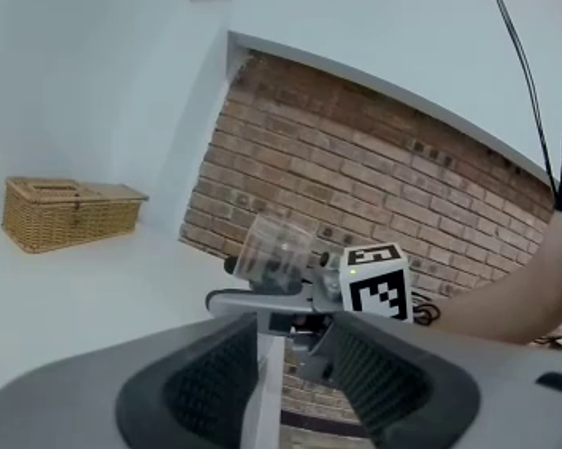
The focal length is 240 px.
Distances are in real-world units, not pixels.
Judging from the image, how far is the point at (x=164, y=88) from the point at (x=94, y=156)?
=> 10.5 inches
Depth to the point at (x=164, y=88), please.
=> 23.2 inches
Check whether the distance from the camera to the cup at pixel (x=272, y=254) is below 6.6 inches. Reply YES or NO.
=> NO
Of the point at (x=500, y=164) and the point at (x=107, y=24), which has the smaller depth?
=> The point at (x=107, y=24)
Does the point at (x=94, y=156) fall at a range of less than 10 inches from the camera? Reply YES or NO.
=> NO
